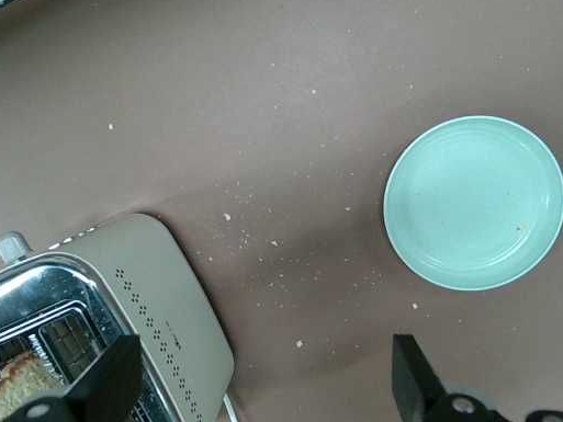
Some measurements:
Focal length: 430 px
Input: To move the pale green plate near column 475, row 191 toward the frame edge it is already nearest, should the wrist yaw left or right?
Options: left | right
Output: left
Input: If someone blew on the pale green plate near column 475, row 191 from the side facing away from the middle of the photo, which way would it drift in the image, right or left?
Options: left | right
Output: left
